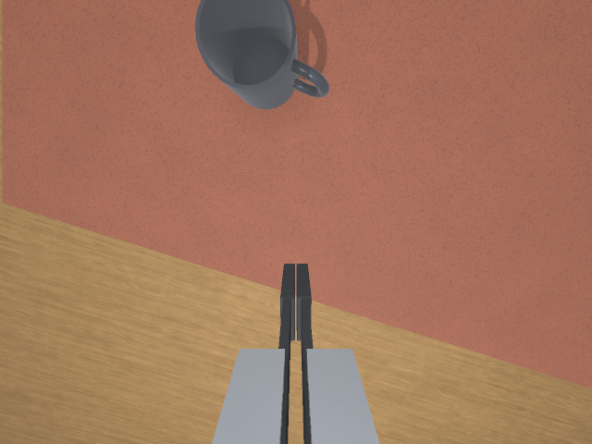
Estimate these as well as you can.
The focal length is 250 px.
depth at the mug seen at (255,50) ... 26.6 cm
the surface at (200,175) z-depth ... 31.0 cm
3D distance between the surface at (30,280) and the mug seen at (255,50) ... 168.8 cm
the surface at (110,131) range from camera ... 29.8 cm
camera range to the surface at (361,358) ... 130.9 cm
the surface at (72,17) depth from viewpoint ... 26.7 cm
